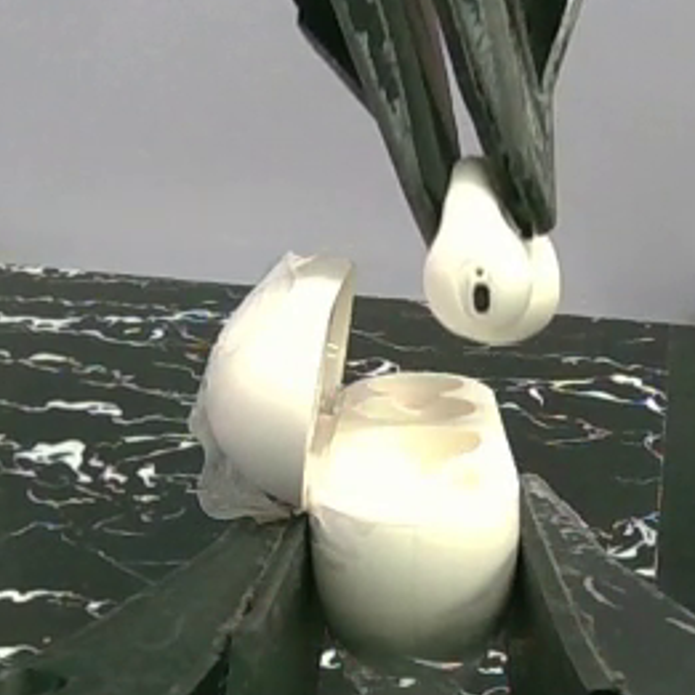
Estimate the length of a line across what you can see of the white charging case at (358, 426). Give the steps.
Physical size ≈ 4.9 cm
Edges: (267, 278), (489, 638)
Size in the image = √((489 - 267)² + (638 - 278)²) = 423 px
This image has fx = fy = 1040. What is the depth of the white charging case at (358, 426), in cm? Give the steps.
Distance from the camera = focal length × physical size / size in the image = 1040 × 4.9 / 423 = 12.0 cm
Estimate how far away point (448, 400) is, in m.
0.126
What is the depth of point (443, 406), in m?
0.125
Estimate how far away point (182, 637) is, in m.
0.087
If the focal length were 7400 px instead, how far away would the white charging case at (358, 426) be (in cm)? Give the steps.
Distance from the camera = focal length × physical size / size in the image = 7400 × 4.9 / 423 = 85.7 cm
